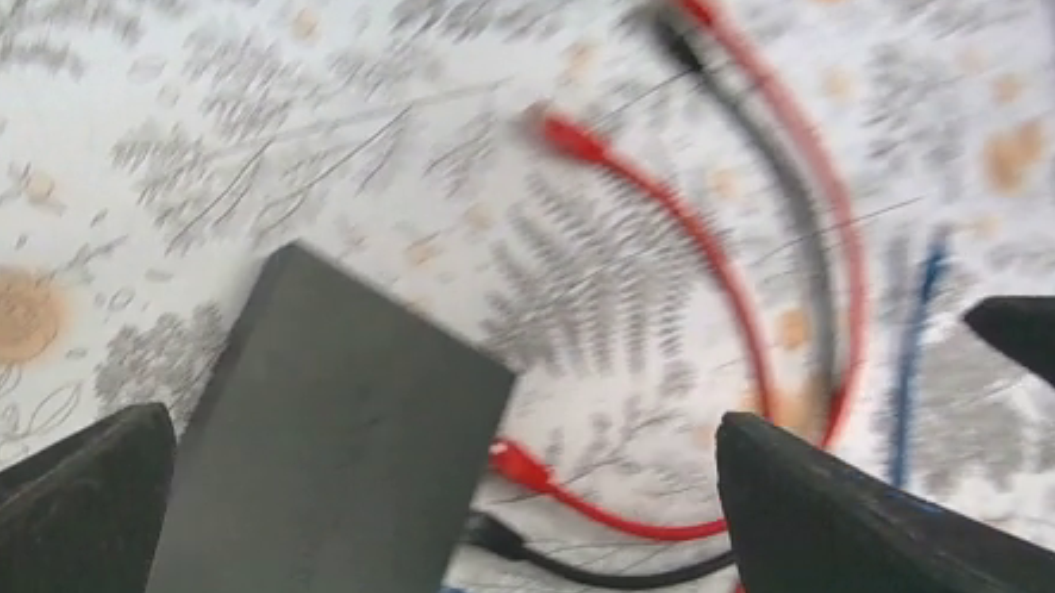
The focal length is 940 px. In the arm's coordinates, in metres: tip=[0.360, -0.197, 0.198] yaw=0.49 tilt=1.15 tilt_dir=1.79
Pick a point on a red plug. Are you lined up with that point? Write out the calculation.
Red plug: at (513, 460)
Spot straight below the gripper: (155, 469)
Gap right in the image ≈ 0.129 m
Gap up in the image ≈ 0.006 m
Image right, in the arm's axes = (cos(yaw), sin(yaw)) = (cos(0.49), sin(0.49)) = (0.882, 0.471)
Image up, in the arm's axes = (-sin(yaw), cos(yaw)) = (-0.471, 0.882)
Move = gap right × image right + gap up × image up = 0.129 × (0.882, 0.471) + 0.006 × (-0.471, 0.882) = (0.111, 0.066) m
Target = tip + move = (0.360, -0.197) + (0.111, 0.066) = (0.471, -0.131) m
Length of the move = √(0.111² + 0.066²) = 0.129 m
Lined up (within 0.02 m)? 0.129 ≥ 0.02, so no
